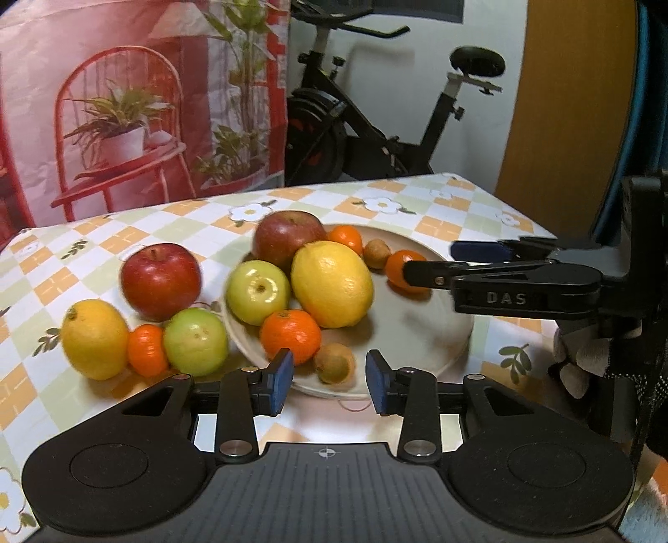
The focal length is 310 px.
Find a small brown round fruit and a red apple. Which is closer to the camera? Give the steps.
Small brown round fruit: at (335, 361), depth ≈ 18.5 cm
Red apple: at (161, 277), depth ≈ 20.5 cm
Depths: 18.5 < 20.5
Answer: small brown round fruit
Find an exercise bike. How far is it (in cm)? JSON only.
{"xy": [321, 151], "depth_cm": 129.0}
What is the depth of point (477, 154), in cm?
119.7
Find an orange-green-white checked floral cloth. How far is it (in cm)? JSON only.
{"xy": [66, 272], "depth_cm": 27.7}
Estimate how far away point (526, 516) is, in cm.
3.4
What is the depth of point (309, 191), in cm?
45.2
